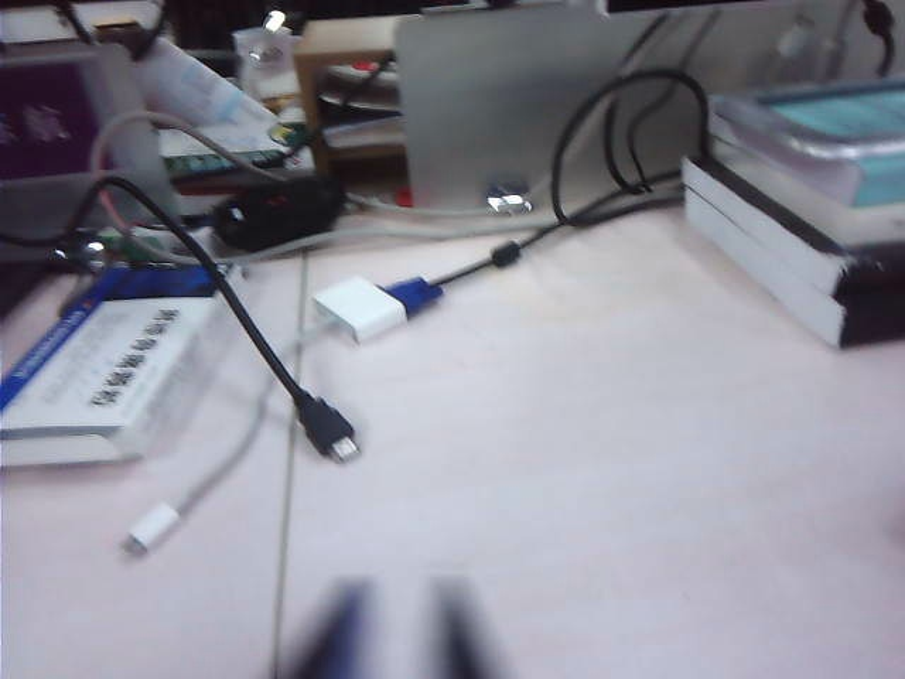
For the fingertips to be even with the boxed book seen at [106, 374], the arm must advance 24.7 centimeters.
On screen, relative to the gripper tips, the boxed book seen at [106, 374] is higher.
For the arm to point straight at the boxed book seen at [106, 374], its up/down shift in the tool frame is 11.6 centimeters down.
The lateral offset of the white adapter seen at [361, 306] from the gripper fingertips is 6.4 centimeters to the left.
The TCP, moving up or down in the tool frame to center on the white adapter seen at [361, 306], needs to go 10.9 centimeters down.
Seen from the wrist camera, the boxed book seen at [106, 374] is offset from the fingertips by 19.7 centimeters to the left.
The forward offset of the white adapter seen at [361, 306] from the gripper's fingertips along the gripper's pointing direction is 32.4 centimeters.
